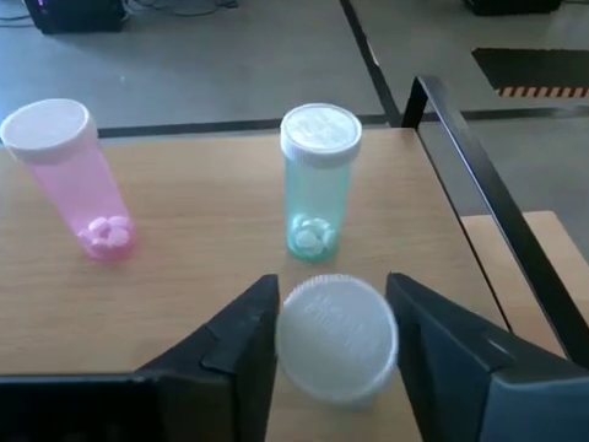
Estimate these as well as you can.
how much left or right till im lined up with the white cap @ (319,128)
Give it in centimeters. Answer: left 0.5
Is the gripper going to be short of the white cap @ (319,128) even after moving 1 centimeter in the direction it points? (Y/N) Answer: Y
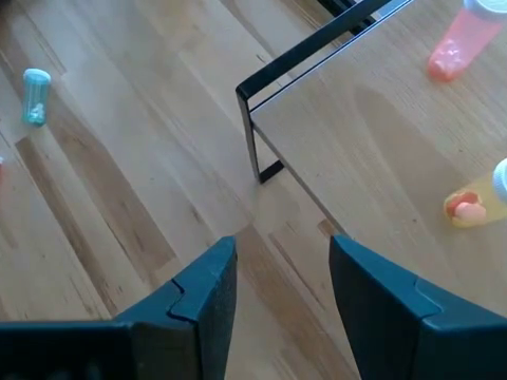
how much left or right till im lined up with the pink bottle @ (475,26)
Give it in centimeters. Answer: right 10.9
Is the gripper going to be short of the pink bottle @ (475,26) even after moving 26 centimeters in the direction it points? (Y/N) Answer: N
